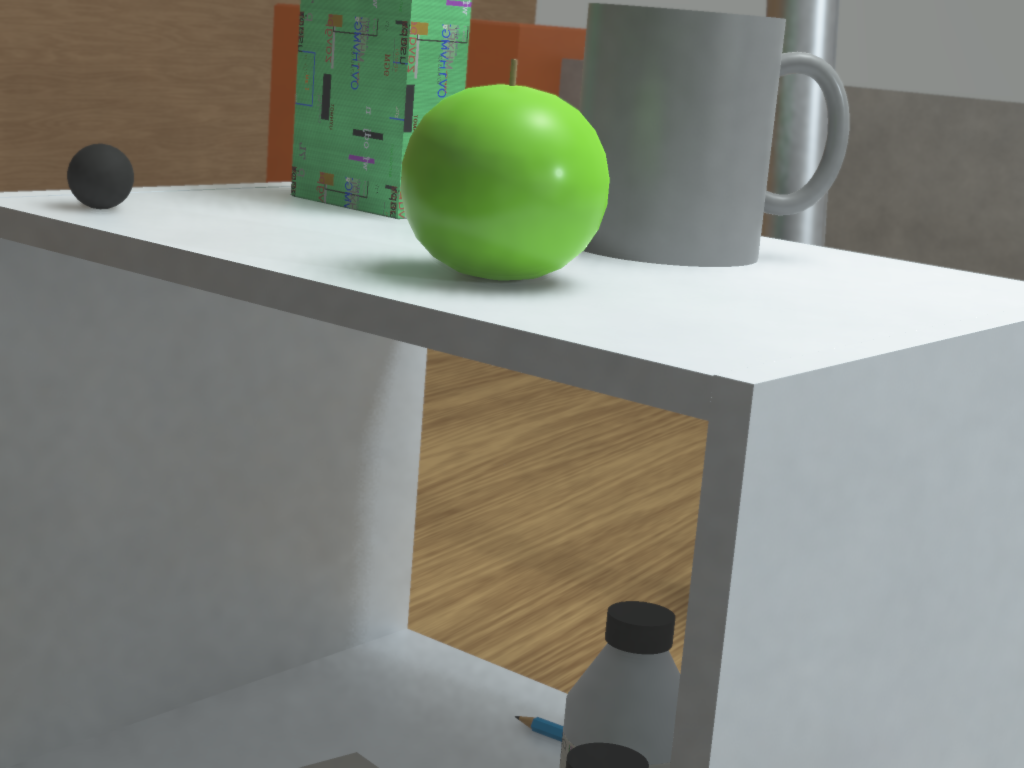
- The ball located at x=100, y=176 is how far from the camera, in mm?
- I'd say 723 millimetres.
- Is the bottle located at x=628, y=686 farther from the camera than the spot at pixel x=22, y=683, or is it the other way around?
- The spot at pixel x=22, y=683 is the more distant one.
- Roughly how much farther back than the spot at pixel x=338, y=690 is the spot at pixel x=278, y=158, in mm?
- Around 1597 millimetres, I think.
